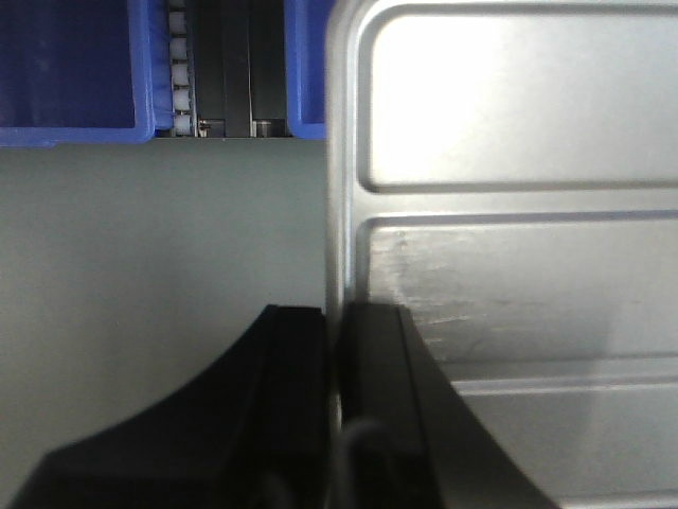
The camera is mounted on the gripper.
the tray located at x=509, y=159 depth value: 11.8 cm
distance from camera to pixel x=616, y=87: 11.7 cm
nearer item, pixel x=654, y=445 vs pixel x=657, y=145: pixel x=657, y=145
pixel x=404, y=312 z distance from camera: 11.4 cm
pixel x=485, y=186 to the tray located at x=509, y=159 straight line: 0.8 cm
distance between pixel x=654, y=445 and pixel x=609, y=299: 4.8 cm
